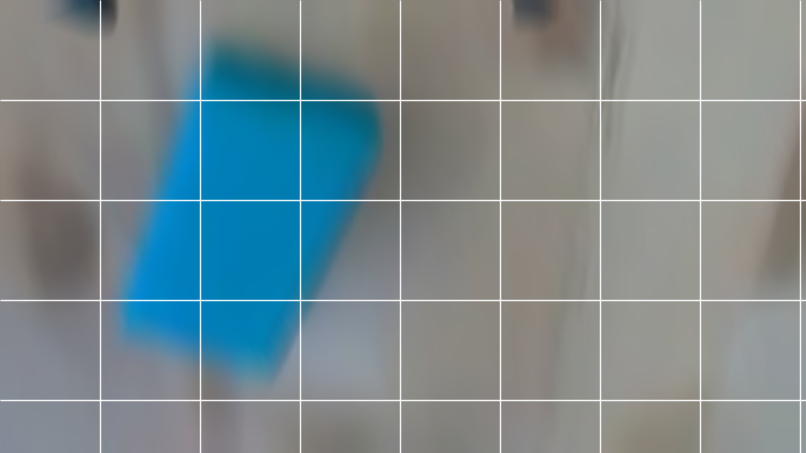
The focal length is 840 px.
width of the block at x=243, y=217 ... 3.5 centimeters
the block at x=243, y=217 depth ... 15.9 centimeters
